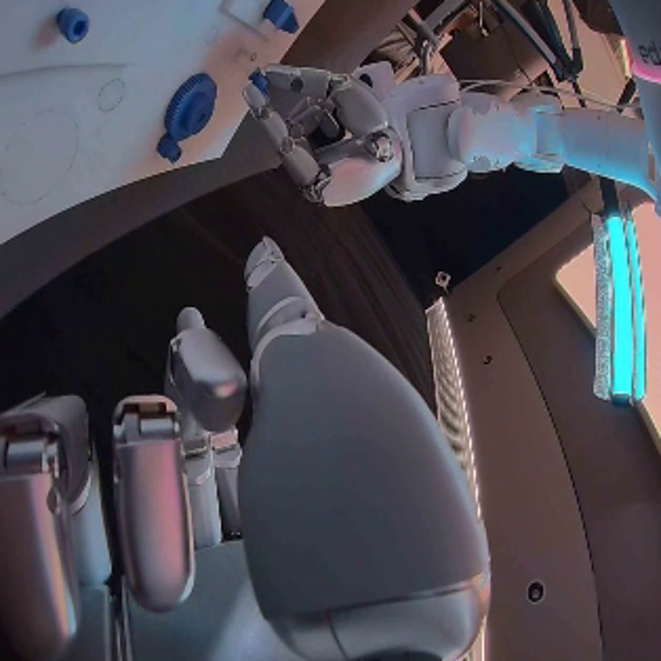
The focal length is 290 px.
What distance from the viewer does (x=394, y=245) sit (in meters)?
3.140

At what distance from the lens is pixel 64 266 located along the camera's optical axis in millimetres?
212

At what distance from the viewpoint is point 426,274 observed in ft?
10.759

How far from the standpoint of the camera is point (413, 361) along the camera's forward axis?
2.258 meters

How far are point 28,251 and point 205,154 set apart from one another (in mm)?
259

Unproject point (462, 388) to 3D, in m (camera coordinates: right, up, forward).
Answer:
(1.170, -0.377, 2.388)

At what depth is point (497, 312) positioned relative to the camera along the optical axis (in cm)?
259.5

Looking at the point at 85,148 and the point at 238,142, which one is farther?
the point at 238,142

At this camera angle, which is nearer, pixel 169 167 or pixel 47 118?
pixel 47 118

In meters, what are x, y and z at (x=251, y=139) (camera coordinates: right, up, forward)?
(-0.141, 0.306, 0.506)

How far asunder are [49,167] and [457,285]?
11.903 feet

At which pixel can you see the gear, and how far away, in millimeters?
(188, 104), 214 millimeters

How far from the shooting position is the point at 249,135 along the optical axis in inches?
18.81

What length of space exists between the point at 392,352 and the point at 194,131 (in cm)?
170.0

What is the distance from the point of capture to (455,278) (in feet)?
10.723

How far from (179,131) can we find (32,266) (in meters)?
0.177

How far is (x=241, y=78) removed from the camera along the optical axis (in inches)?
11.02

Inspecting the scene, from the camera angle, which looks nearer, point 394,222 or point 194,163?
point 194,163
